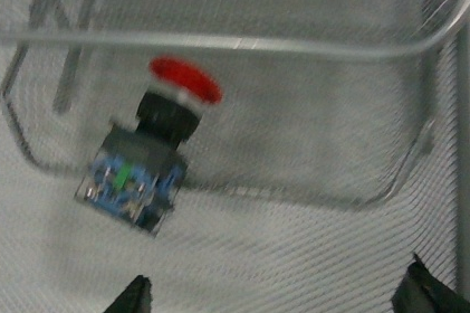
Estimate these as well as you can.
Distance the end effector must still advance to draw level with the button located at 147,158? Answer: about 10.6 cm
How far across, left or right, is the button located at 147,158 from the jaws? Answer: left 4.1 cm
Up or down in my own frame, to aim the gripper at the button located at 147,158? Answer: down
